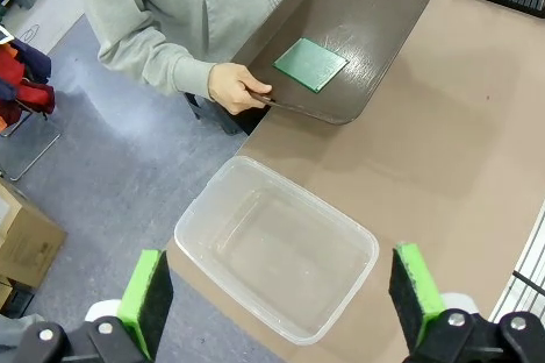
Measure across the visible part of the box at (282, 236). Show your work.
Real size ~ 21.6 cm
Endpoints: (235, 300), (313, 194)
Size in pixels = sqrt((313 - 235)**2 + (300 - 194)**2) = 132 px
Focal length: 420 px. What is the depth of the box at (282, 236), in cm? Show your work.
Depth = focal length * real size / size in pixels = 420 * 21.6 / 132 = 68.7 cm
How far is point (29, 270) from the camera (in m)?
1.800
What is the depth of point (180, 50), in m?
0.752
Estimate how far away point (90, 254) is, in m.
1.916
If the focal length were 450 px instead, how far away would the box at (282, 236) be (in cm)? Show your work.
Depth = focal length * real size / size in pixels = 450 * 21.6 / 132 = 73.6 cm
